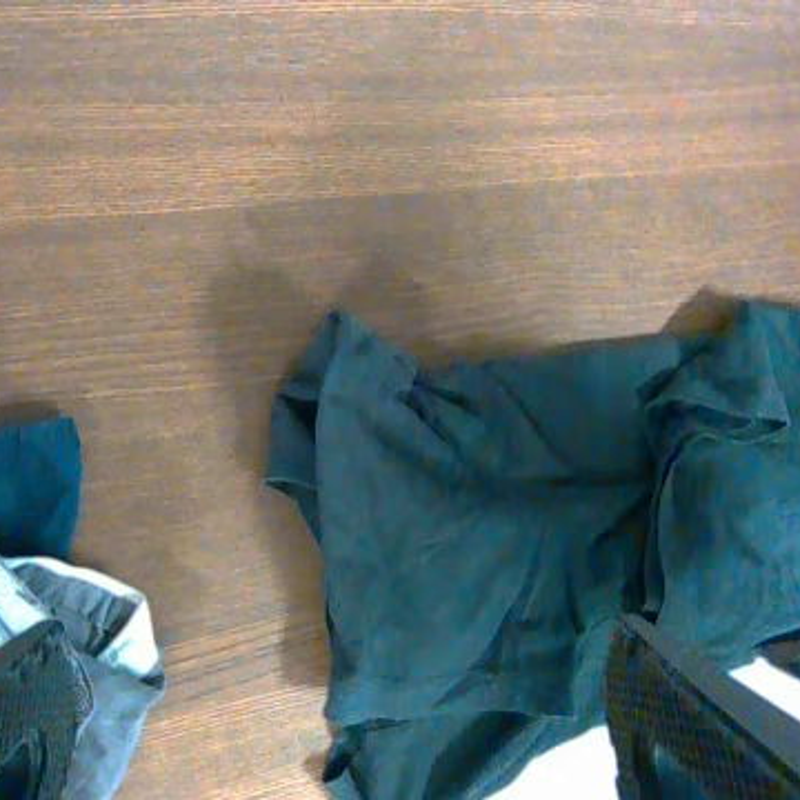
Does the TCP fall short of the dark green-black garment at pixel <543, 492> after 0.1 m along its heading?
yes
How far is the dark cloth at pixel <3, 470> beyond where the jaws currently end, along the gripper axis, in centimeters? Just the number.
23.9
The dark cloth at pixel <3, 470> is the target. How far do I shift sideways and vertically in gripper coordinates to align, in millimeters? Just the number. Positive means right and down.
-172, 119
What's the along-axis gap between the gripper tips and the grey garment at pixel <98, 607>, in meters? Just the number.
0.209
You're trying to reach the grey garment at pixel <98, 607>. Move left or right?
left
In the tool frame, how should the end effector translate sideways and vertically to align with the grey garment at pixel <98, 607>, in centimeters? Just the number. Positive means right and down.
-12.3, 18.1
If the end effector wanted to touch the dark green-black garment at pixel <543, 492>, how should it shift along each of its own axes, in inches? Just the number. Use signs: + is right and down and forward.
4.8, 6.8, 11.9
